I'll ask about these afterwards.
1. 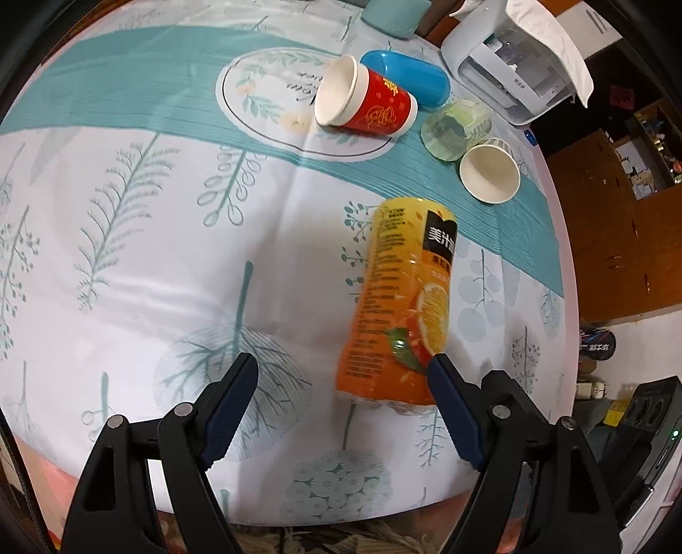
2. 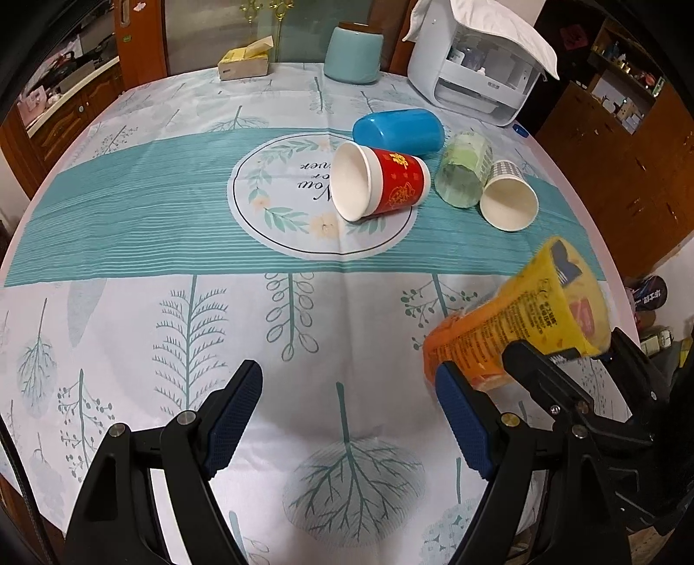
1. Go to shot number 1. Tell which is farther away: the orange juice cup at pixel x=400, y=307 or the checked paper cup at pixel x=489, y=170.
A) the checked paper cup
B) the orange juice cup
A)
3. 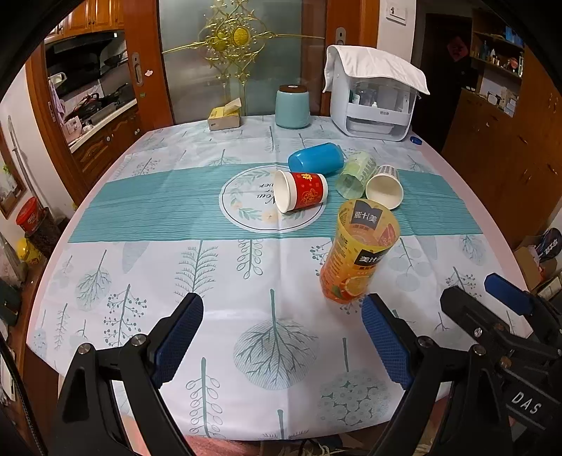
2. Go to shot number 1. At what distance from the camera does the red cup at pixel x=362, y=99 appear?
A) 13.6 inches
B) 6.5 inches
B)
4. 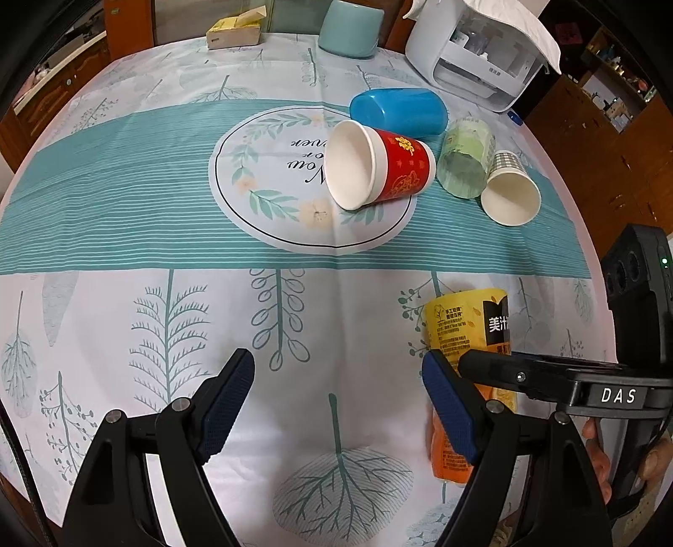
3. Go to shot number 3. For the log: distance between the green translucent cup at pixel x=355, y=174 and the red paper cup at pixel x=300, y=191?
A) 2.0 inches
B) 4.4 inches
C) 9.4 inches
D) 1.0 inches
B)
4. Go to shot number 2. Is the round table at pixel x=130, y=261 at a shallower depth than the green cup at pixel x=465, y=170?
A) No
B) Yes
B)
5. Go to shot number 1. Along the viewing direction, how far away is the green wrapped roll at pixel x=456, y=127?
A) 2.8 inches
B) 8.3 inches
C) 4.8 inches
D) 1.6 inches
B)
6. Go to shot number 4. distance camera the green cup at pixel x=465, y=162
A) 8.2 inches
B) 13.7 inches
A)
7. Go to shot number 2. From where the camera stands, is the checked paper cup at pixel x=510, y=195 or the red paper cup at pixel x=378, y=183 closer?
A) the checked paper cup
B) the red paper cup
B)
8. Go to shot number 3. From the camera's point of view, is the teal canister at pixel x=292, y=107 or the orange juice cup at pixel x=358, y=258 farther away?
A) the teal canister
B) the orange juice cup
A)
